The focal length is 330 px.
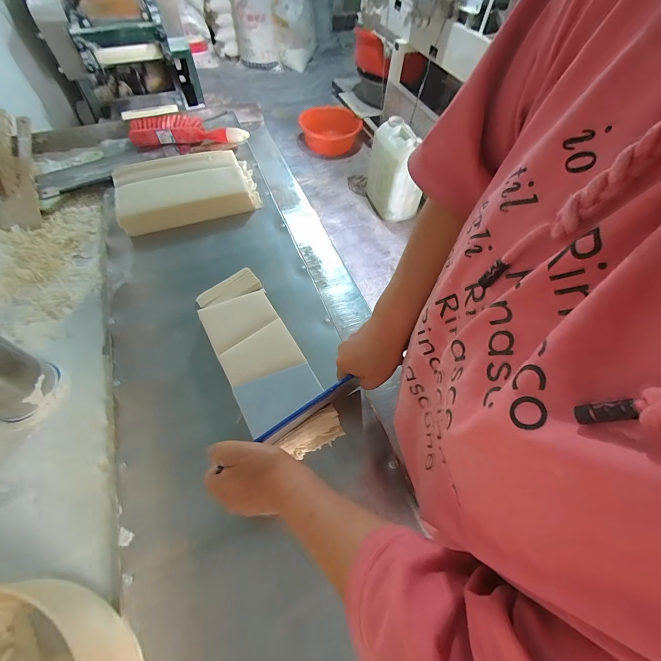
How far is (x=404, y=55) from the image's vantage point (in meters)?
1.661

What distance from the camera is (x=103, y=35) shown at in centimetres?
137.7

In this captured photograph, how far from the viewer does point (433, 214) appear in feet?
1.121

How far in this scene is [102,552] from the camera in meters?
0.391

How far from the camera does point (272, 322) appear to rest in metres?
0.501

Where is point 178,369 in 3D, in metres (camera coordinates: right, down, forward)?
(-0.236, 0.060, 0.513)

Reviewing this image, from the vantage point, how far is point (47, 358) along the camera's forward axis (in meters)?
0.524

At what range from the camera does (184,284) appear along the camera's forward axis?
58.2 centimetres

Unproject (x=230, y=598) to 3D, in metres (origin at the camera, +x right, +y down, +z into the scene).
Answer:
(-0.109, 0.291, 0.358)

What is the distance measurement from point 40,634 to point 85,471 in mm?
160

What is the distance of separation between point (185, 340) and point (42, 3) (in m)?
1.802

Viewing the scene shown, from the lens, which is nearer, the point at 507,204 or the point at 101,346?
the point at 507,204

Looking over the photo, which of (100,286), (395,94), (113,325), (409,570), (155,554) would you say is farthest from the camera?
(395,94)

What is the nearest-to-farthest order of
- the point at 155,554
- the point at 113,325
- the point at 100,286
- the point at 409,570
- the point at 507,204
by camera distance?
1. the point at 507,204
2. the point at 409,570
3. the point at 155,554
4. the point at 113,325
5. the point at 100,286

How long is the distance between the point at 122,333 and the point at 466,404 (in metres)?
0.536

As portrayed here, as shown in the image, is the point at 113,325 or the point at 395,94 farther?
the point at 395,94

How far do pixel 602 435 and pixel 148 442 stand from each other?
1.595ft

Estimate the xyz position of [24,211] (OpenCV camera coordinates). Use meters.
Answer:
(-0.612, -0.238, 0.659)

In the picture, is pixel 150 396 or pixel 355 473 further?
pixel 150 396

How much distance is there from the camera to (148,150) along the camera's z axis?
2.609ft

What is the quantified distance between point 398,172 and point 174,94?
122.1 centimetres

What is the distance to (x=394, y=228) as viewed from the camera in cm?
176.5

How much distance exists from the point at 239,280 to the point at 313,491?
15.17 inches
